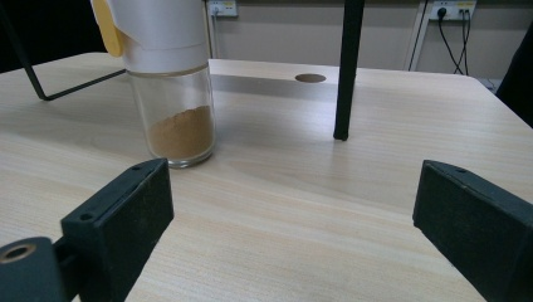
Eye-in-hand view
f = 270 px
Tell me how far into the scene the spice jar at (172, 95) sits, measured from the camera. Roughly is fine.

23 cm

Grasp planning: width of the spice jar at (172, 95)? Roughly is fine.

6 cm

